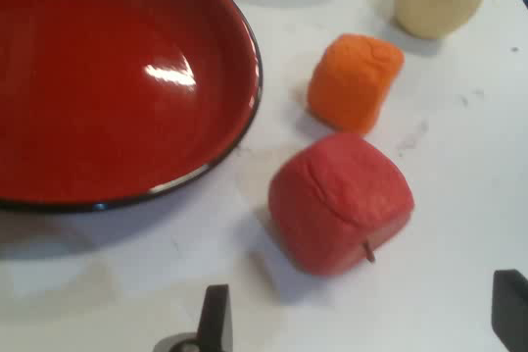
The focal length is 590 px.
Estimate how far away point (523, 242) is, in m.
0.393
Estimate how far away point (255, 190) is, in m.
0.355
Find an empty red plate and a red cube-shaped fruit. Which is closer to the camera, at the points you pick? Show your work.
Empty red plate: at (83, 78), depth ~ 36.7 cm
Red cube-shaped fruit: at (342, 203), depth ~ 29.5 cm
Comparison: 29.5 < 36.7
Answer: red cube-shaped fruit
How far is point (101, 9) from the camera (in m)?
0.404
